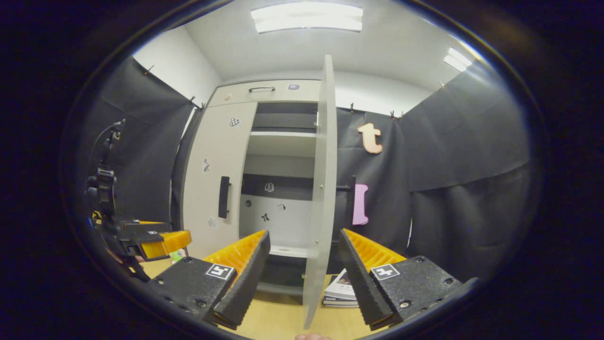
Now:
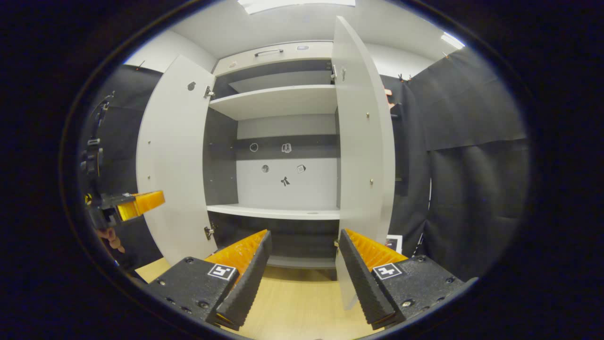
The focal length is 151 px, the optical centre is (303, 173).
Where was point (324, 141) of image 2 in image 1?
[303, 184]
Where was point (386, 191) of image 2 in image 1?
[321, 256]
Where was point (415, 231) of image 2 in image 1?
hidden
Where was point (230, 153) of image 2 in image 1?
hidden
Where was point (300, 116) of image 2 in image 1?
[285, 158]
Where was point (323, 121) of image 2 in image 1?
[304, 164]
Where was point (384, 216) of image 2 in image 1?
[319, 273]
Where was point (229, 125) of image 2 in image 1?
hidden
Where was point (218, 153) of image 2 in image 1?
hidden
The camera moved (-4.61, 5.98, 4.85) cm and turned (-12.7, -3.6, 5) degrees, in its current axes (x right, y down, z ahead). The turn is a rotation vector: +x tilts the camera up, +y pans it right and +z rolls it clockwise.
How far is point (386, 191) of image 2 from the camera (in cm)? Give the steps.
In image 1: (321, 256)
Lens distortion: too large to triangulate
Depth ~ 14.7 cm
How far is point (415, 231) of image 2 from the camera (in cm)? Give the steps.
In image 1: hidden, so can't triangulate
Depth ~ 85.1 cm
